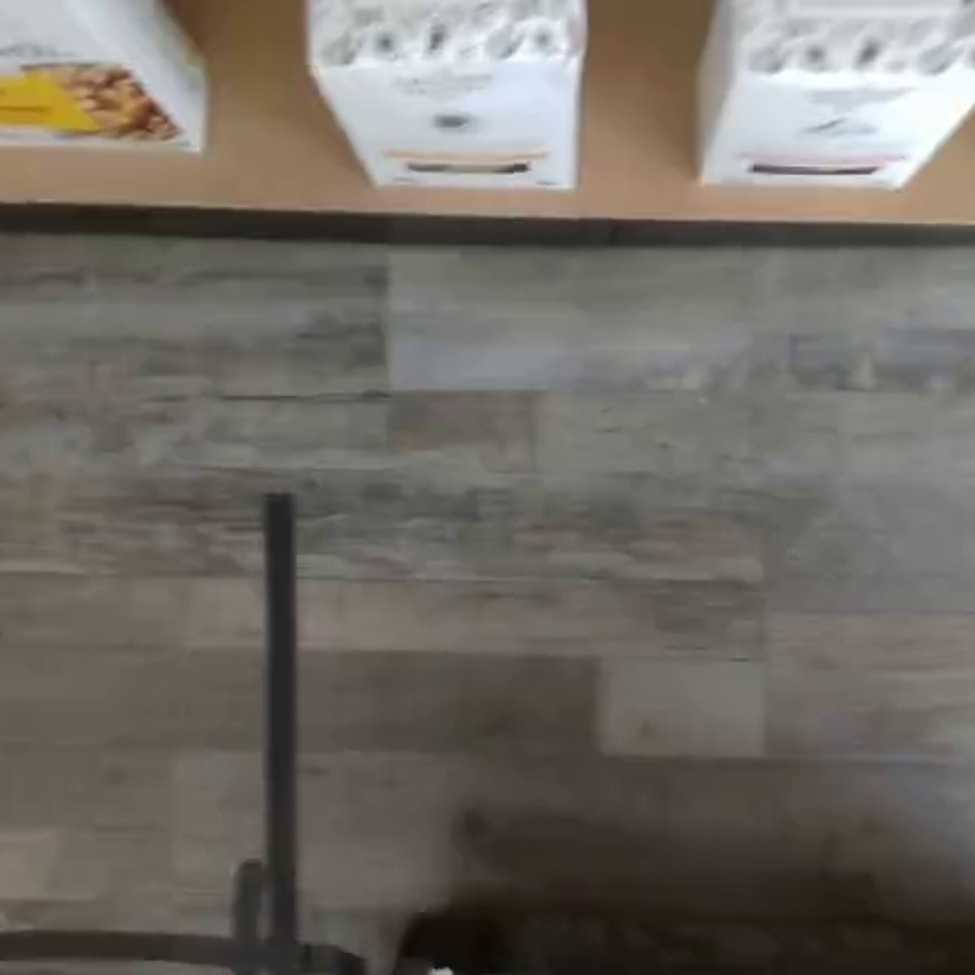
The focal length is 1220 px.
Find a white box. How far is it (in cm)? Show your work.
Location: (453, 92)
Opposite edges: (323, 94), (577, 94)
Apparent span = 577 - 323 = 254 px
Real span ≈ 12.2 cm
Distance from the camera = focal length * real span / apparent span = 1220 * 12.2 / 254 = 58.6 cm
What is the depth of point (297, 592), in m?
0.803
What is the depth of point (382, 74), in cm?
56.4
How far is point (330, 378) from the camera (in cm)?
80.8
